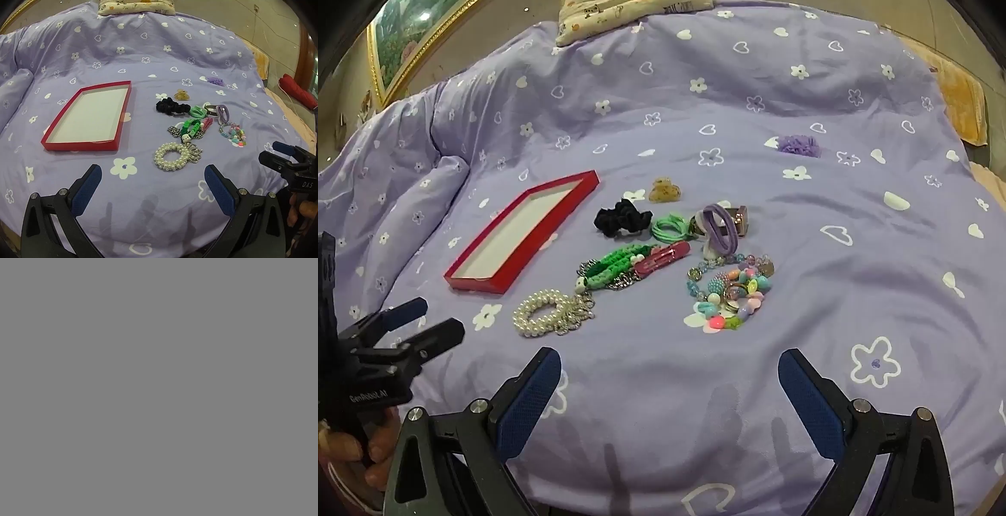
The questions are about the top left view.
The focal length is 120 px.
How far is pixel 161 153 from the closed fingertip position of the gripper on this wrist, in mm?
77

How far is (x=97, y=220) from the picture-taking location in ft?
0.394

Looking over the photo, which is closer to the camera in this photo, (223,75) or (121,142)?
(121,142)

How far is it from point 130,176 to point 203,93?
1.212 feet

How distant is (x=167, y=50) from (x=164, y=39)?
0.225ft

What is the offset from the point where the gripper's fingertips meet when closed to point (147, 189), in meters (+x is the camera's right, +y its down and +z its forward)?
(-0.008, 0.048, 0.029)

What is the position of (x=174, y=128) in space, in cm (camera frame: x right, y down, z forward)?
(4.6, -0.5, 26.9)

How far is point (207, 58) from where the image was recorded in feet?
1.806

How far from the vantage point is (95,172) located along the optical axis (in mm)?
93

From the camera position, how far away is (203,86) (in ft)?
1.445

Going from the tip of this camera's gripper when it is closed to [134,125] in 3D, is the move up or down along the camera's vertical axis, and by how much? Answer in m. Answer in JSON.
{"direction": "up", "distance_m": 0.047}

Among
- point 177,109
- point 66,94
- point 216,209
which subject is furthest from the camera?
point 66,94

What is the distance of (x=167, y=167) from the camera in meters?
0.183

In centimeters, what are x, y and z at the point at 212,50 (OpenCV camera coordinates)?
(33.8, -45.9, 53.6)

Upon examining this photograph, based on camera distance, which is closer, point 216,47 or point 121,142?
point 121,142

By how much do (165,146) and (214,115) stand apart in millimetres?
179

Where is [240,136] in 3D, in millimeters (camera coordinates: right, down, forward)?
(212, 15, 244)

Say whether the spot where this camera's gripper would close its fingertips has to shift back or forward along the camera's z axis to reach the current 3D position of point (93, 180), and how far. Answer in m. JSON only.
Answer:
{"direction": "back", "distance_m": 0.042}

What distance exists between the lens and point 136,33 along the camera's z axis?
0.490m

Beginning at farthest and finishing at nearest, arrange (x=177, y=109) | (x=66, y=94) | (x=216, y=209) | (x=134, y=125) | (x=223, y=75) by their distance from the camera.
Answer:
(x=223, y=75) > (x=66, y=94) > (x=177, y=109) > (x=134, y=125) > (x=216, y=209)

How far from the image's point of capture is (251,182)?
0.538 ft

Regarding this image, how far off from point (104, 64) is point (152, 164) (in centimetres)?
54.8

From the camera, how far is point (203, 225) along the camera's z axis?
12.2 cm

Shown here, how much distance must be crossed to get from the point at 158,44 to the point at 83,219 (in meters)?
0.727

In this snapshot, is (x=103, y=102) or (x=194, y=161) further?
(x=103, y=102)

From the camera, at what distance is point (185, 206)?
14.3 cm

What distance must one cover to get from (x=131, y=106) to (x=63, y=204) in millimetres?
309
